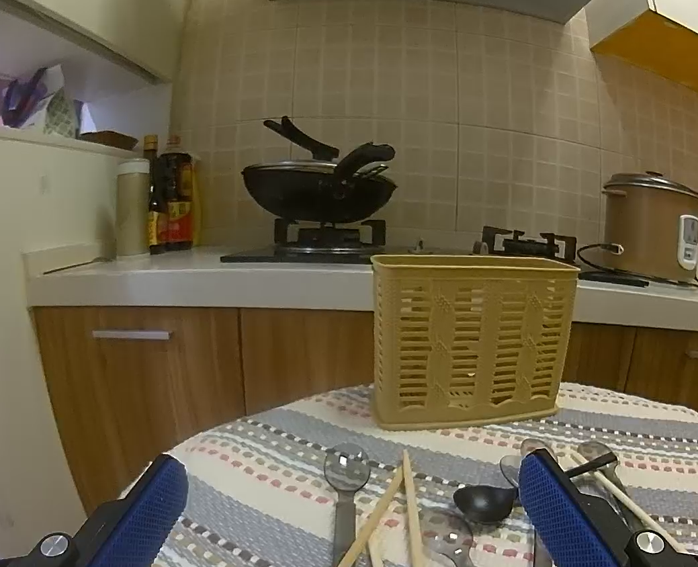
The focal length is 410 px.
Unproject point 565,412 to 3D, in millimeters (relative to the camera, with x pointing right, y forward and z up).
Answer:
(217, 356, -122)

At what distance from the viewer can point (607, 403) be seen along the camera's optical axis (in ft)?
1.196

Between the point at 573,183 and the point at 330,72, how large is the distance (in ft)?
2.446

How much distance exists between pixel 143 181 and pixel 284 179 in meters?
0.294

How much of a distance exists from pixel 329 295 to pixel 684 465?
441mm

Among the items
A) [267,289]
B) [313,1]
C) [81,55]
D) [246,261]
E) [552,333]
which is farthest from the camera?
[313,1]

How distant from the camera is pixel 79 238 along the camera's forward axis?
701mm

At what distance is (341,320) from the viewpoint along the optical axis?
0.537 meters

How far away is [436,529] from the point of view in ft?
0.711

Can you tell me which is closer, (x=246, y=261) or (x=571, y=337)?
(x=571, y=337)

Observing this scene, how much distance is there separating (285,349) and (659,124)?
1.330 metres

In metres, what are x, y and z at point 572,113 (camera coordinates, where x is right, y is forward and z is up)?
(0.642, 1.014, 0.521)

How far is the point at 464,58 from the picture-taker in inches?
39.88

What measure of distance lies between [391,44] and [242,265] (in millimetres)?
832

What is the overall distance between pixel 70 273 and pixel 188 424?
1.044ft

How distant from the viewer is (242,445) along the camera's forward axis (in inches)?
12.17

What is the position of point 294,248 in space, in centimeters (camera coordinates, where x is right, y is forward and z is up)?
(-10.0, 75.7, 6.6)

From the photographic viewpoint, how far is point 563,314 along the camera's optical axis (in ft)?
1.101

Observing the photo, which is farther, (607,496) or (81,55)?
(81,55)

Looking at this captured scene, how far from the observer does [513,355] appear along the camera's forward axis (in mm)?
337

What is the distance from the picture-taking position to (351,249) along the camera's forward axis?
2.473 ft

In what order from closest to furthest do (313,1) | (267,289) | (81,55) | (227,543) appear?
(227,543) < (267,289) < (81,55) < (313,1)

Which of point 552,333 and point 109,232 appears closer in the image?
point 552,333
